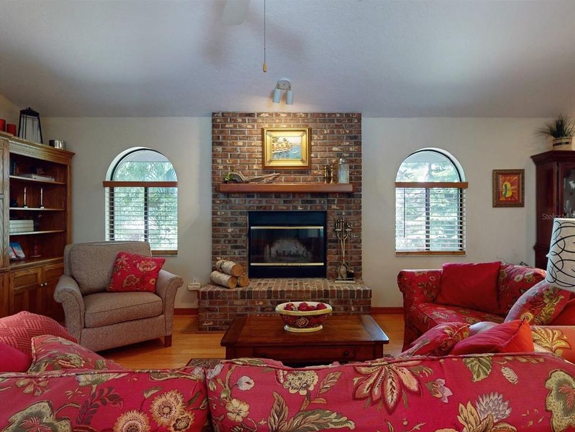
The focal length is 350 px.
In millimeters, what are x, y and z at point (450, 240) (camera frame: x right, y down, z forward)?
(2148, 327, 4582)

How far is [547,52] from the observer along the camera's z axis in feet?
11.1

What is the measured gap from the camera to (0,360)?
92 centimetres

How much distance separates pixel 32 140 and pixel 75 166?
575 millimetres

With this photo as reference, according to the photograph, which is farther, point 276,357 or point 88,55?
point 88,55

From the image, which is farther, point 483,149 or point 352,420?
point 483,149

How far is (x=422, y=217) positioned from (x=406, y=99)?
153 cm

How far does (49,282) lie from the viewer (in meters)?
3.90

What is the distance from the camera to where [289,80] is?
375 cm

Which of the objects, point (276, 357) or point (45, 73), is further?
point (45, 73)

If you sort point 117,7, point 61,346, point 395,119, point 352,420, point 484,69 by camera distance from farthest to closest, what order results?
point 395,119 > point 484,69 > point 117,7 > point 61,346 > point 352,420

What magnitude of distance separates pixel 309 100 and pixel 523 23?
2.11m

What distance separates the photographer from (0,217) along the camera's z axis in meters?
3.27

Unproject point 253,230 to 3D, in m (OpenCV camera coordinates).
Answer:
(-0.43, 0.18, 4.39)

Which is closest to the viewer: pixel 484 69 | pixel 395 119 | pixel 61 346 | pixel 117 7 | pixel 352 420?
pixel 352 420

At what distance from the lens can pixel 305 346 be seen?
7.09 feet

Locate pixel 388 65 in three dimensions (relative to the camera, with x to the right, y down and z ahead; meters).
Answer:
(1.03, -1.52, 3.52)

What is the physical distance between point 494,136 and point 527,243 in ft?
4.69

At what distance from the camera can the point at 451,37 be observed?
3.16 metres

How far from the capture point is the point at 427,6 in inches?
114

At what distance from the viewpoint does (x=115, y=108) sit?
4.20m

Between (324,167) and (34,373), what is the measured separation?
149 inches

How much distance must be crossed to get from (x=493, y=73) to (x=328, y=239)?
253 cm
